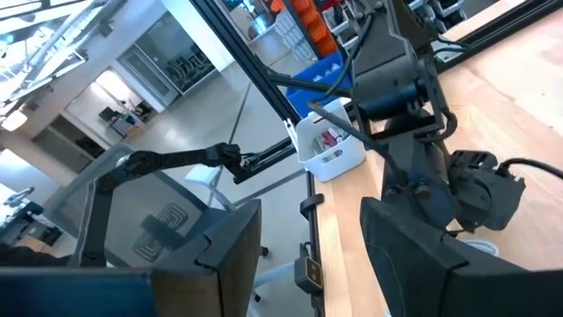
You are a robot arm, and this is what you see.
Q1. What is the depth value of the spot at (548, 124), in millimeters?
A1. About 439 mm

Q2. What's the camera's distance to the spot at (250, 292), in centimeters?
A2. About 8.7 cm

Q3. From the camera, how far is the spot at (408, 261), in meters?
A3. About 0.073 m

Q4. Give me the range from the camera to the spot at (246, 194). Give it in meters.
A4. About 2.654 m

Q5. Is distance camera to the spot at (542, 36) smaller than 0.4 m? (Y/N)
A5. N

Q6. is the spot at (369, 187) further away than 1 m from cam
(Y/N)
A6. N

